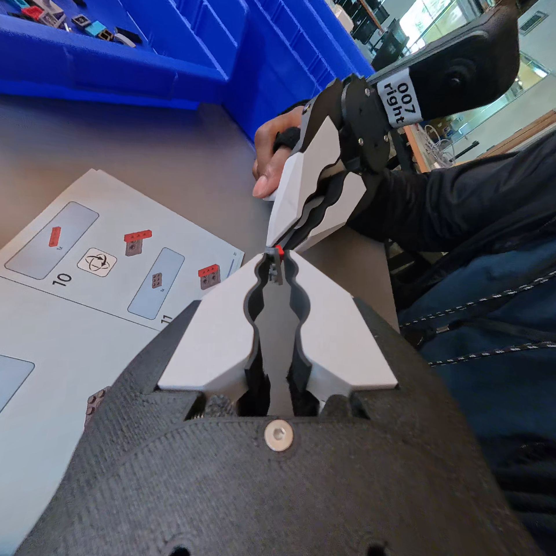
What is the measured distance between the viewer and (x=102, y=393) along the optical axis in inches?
4.82

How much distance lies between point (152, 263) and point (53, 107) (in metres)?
0.137

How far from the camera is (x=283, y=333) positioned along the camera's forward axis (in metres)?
0.215

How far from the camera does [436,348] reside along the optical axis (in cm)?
31.7

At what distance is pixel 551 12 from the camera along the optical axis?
417.4cm

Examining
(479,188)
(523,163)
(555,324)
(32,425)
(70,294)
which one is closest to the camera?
(32,425)

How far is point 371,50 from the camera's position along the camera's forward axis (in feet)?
13.441

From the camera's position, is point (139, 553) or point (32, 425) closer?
point (139, 553)

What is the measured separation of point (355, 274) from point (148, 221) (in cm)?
26.3

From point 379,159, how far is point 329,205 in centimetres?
7.5

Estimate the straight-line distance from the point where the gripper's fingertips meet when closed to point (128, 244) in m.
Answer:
0.107

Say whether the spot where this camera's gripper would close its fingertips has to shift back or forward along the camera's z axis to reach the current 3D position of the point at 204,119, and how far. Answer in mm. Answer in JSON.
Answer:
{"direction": "forward", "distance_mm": 117}

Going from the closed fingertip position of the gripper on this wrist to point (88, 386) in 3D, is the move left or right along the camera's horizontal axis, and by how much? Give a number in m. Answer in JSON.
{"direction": "left", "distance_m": 0.098}

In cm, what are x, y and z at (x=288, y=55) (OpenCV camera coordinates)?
(1.1, -21.8, 22.8)

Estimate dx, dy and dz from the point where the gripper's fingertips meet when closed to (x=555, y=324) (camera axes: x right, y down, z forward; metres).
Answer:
(0.275, 0.062, 0.079)

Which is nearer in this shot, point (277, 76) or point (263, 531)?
point (263, 531)

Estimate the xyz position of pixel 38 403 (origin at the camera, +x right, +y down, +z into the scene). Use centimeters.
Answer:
(-11.0, 5.8, 10.7)

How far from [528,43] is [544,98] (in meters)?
1.476

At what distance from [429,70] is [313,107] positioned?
0.081 metres

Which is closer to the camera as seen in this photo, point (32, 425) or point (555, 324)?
point (32, 425)

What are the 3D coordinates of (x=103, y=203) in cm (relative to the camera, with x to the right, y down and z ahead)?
(-12.3, -5.2, 16.4)

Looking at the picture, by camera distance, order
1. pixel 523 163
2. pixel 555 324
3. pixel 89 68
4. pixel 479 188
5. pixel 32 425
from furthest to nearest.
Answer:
pixel 479 188 > pixel 523 163 > pixel 555 324 > pixel 89 68 > pixel 32 425

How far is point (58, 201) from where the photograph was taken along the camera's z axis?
0.149 metres

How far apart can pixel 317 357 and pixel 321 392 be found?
0.034 feet

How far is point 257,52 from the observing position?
0.243m

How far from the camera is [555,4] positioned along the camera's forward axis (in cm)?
413.4

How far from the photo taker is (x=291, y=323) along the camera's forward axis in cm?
22.5
